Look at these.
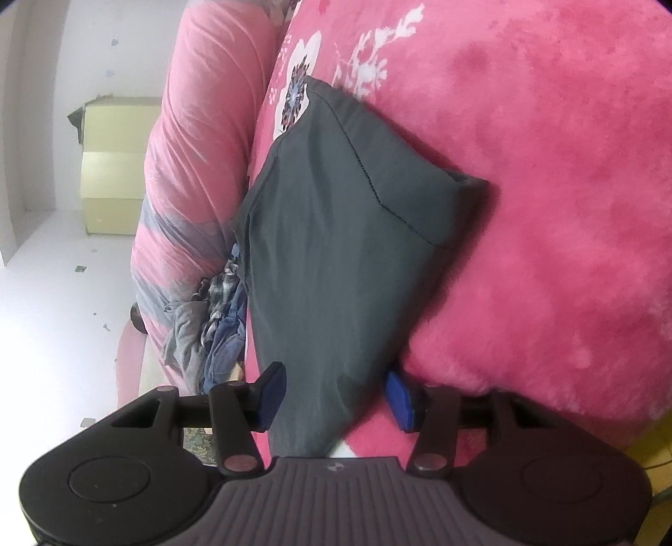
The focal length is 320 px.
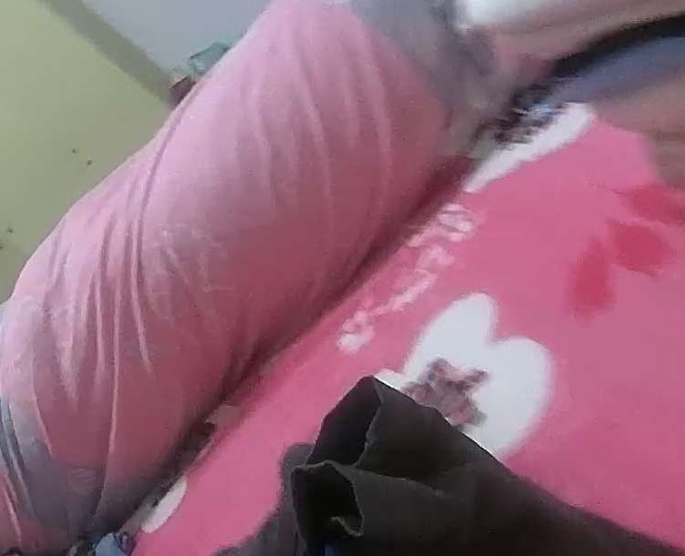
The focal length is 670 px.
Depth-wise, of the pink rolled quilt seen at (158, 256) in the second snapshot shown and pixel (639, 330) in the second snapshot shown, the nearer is pixel (639, 330) in the second snapshot shown.
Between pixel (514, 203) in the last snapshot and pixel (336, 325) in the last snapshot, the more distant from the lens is pixel (336, 325) in the last snapshot.
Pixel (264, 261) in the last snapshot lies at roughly 665 millimeters from the camera.
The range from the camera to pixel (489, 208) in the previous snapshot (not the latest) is 90 millimeters.
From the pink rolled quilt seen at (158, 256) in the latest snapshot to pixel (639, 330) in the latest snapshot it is 448 millimeters.
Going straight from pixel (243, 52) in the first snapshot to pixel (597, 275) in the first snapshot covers 771 millimeters.
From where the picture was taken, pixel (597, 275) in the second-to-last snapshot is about 58 millimeters away.
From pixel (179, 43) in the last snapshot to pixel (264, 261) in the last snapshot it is 1880 millimeters.
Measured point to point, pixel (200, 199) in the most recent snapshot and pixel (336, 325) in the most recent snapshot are 181 millimeters apart.
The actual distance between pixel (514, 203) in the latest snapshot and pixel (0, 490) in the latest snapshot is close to 629 millimeters.
